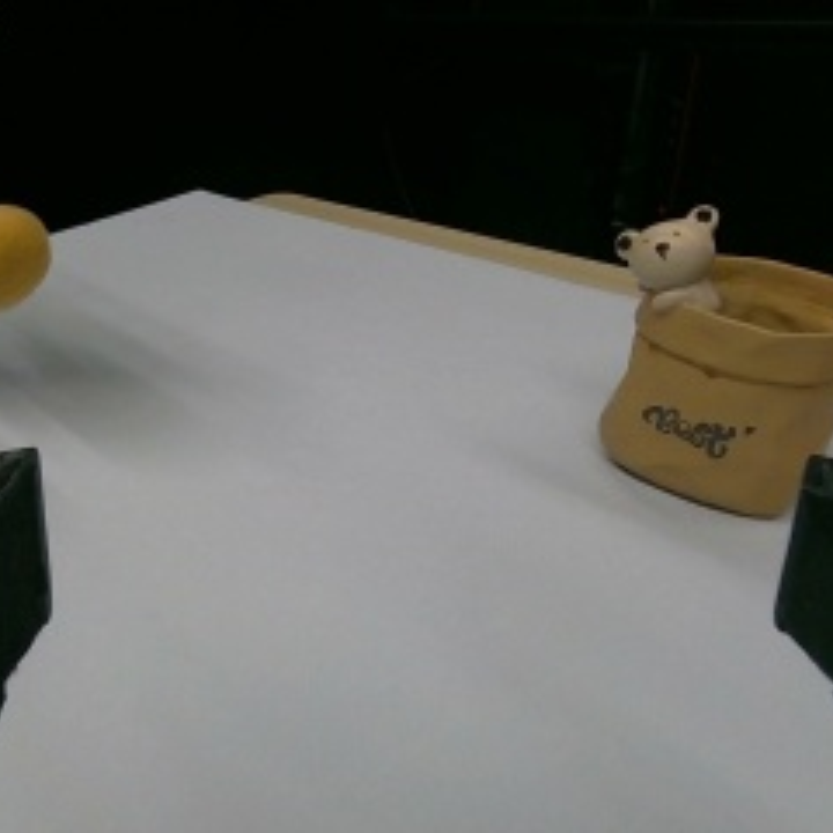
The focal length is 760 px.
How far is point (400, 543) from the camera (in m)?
0.279
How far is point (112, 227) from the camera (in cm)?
63.8
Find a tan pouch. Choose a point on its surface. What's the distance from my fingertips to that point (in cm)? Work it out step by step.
Where the fingertips would meet: at (395, 460), depth ≈ 11.2 cm
Tan pouch: at (727, 404), depth ≈ 26.2 cm
Forward = object depth − fingertip depth = 26.2 − 11.2 = 15.0 cm
Right of the fingertips ≈ 12.8 cm
Down from the fingertips ≈ -1.1 cm
Straight-line distance = √(forward² + right² + down²) = √(15.0² + 12.8² + (-1.1)²) = 19.7 cm
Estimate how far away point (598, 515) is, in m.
0.287
